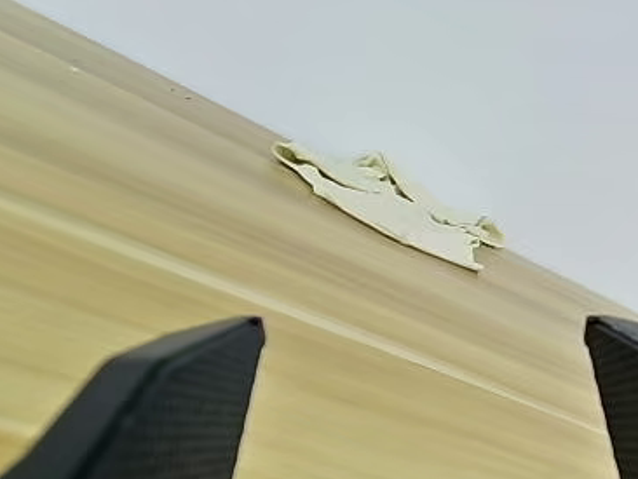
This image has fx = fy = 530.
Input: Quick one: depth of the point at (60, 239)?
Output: The point at (60, 239) sits about 22.9 cm away.
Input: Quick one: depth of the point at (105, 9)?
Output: The point at (105, 9) sits about 54.7 cm away.
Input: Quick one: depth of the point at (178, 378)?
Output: The point at (178, 378) sits about 6.9 cm away.
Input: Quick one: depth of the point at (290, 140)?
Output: The point at (290, 140) sits about 59.3 cm away.
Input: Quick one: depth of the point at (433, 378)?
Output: The point at (433, 378) sits about 26.6 cm away.
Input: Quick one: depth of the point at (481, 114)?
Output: The point at (481, 114) sits about 59.1 cm away.
